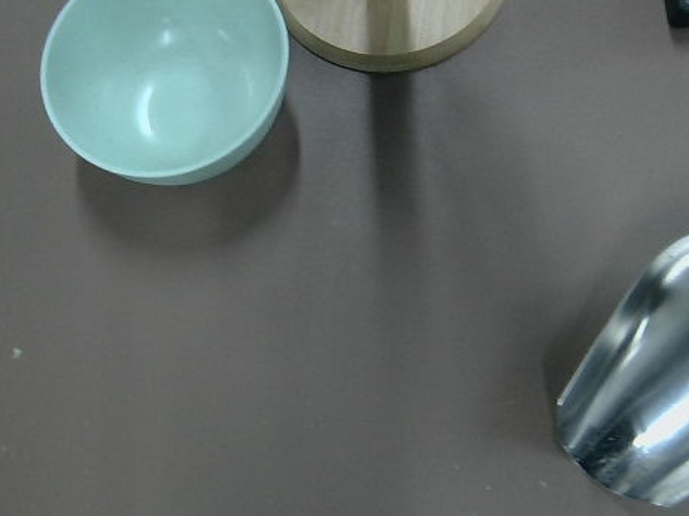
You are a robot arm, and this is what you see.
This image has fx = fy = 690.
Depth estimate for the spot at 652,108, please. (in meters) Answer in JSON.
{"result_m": 0.397}
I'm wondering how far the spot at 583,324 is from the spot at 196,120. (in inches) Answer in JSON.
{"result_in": 9.8}
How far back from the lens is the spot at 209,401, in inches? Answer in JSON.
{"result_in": 14.7}
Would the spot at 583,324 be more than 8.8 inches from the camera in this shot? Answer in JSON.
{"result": true}
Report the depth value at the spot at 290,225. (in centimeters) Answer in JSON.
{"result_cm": 39.6}
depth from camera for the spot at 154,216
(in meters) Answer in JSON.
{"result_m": 0.403}
